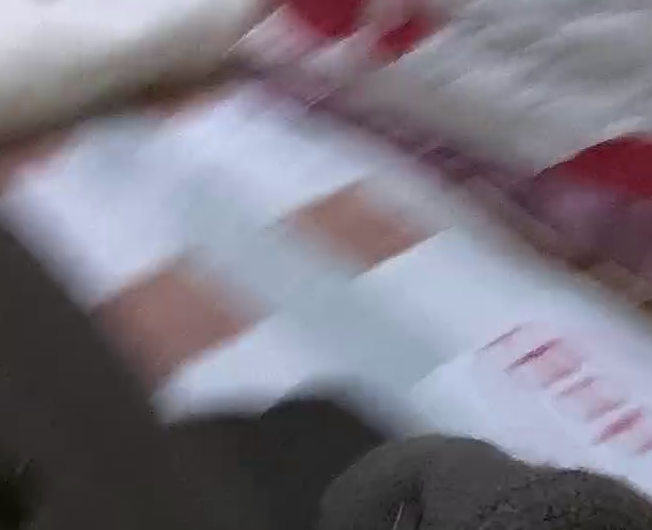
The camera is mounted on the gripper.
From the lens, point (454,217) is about 44.4 centimeters away.
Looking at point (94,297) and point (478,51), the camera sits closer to point (94,297).
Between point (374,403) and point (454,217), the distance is 17.0 centimeters.
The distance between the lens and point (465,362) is 34.0 centimeters.
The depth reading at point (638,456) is 29.9 centimeters.
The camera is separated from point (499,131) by 44.2 centimeters.
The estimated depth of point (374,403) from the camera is 31.1 centimeters.
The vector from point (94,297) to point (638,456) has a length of 27.3 centimeters.
